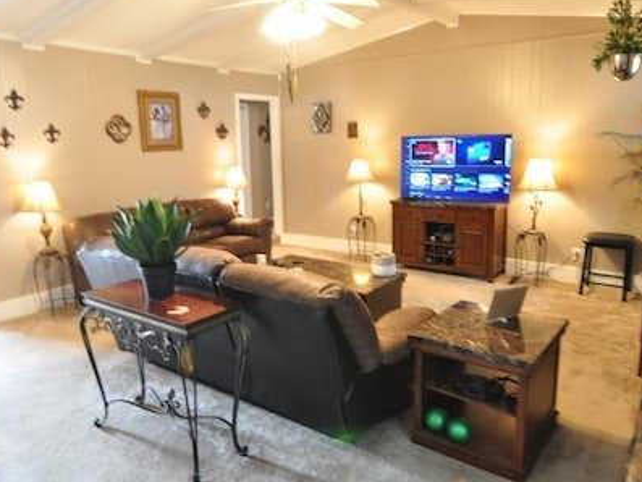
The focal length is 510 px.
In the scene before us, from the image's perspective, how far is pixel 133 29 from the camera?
4.75 m

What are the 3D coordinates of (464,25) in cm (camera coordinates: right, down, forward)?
(162, -243, 564)

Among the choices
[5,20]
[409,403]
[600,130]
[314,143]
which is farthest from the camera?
[314,143]

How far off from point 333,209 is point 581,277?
3.22 m

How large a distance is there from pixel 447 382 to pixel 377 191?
426 centimetres

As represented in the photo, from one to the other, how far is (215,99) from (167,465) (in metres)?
4.89

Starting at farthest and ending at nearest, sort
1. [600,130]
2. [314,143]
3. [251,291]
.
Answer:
[314,143]
[600,130]
[251,291]

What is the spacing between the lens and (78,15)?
13.3 ft

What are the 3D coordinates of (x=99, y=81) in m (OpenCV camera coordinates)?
(-2.27, -1.64, 5.12)

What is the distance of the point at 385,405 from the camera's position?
278 cm

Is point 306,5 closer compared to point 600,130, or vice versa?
point 306,5

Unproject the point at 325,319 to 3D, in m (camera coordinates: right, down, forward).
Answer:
(0.02, 0.35, 2.30)

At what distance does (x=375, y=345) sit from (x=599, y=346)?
2.31 m

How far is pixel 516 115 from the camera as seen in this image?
549 centimetres

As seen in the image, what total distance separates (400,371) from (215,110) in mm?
4657

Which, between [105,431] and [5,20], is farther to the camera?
[5,20]

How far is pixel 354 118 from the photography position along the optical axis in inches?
261

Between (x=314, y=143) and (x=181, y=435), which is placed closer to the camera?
(x=181, y=435)

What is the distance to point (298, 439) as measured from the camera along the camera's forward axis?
2675 millimetres

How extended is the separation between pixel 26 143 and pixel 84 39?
1138 mm

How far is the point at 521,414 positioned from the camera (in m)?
2.28

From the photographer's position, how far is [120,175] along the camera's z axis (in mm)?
5449

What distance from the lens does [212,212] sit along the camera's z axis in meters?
5.90
